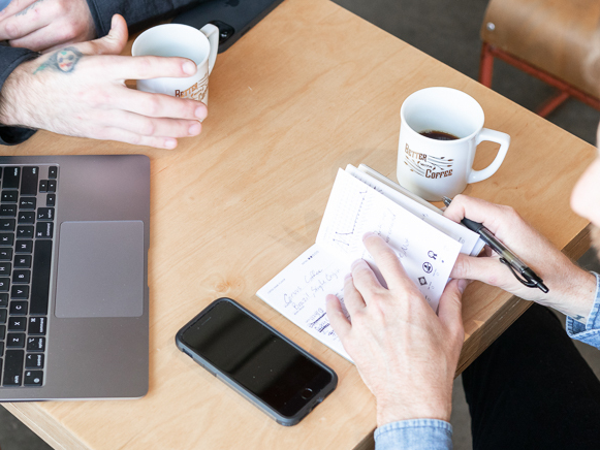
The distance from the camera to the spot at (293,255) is 1.039 m.
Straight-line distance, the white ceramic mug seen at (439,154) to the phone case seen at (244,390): 0.297 m.
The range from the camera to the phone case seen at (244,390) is 0.951 m.
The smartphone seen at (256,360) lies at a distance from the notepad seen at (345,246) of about 0.147 m.
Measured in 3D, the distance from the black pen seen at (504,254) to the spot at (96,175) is 0.416 m.
